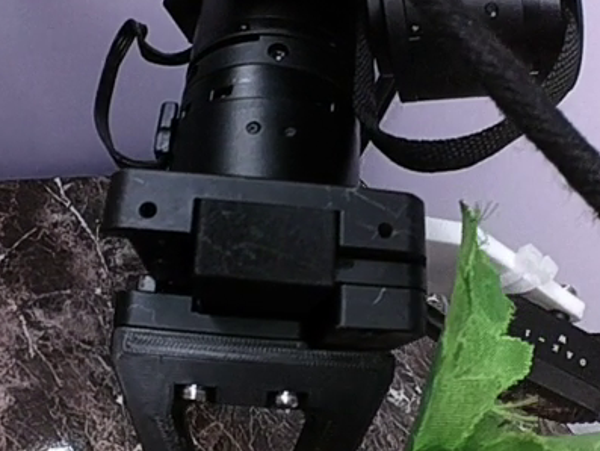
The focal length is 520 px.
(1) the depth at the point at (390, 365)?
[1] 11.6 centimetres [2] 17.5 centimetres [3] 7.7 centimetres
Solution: 1
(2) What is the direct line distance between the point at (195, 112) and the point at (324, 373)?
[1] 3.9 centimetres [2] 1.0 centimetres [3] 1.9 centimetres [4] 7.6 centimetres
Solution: 4
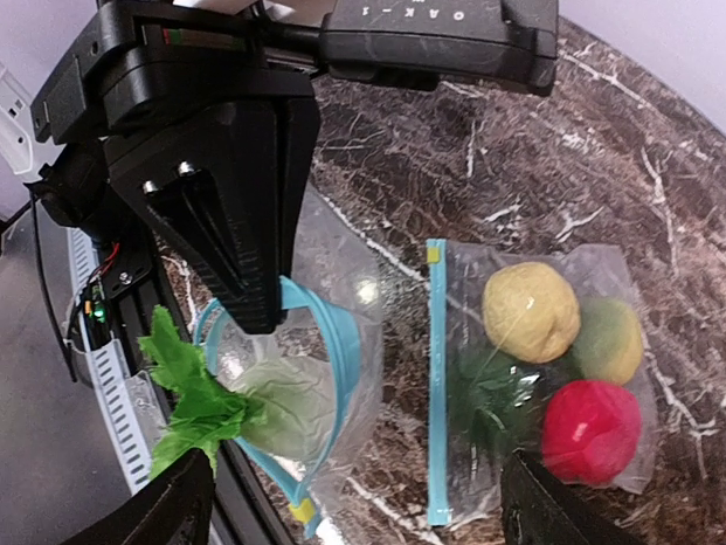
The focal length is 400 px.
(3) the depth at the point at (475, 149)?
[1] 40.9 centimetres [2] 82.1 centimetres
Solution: 1
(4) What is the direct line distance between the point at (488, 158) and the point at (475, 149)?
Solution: 1.8 centimetres
